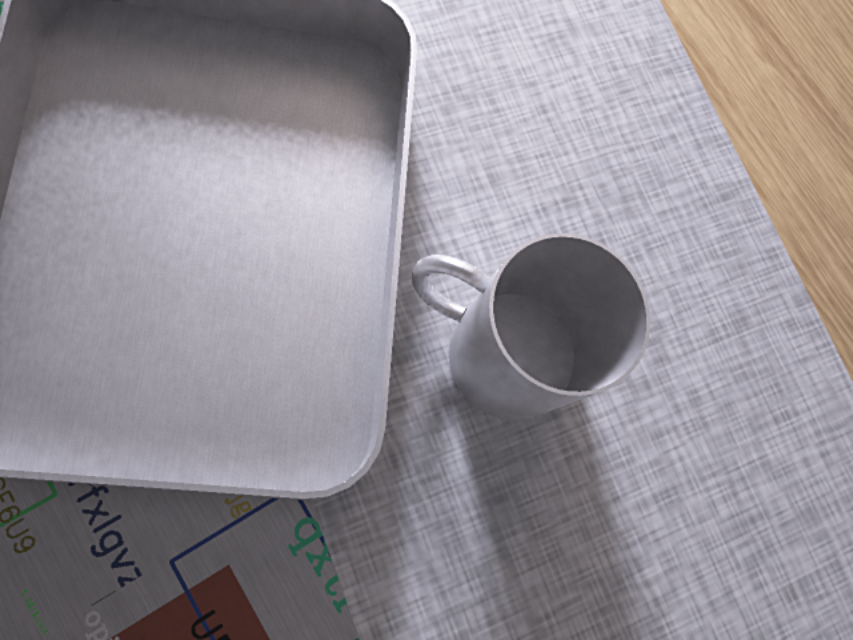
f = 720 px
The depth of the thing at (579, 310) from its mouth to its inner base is 4.0 inches.
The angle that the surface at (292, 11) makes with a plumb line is 0 degrees.
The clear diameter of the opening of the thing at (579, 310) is 3.2 inches.
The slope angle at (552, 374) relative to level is 0 degrees.
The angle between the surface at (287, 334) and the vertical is 90 degrees.
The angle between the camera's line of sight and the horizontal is 73 degrees.
